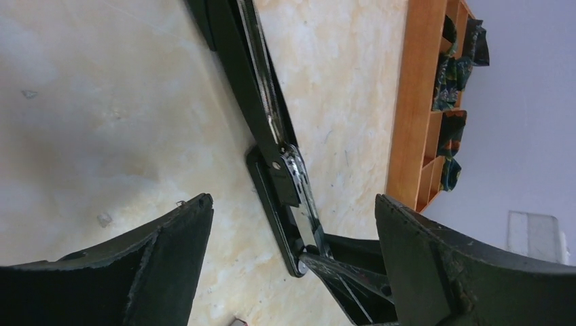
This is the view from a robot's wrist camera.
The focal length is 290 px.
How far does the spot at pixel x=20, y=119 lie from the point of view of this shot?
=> ~4.3 inches
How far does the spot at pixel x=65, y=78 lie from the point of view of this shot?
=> ~4.7 inches
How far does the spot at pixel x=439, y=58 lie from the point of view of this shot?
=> ~15.8 inches
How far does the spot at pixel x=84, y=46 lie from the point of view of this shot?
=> ~4.8 inches
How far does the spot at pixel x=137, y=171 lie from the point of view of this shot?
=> ~5.9 inches
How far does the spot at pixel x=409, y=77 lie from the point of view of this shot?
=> ~16.5 inches
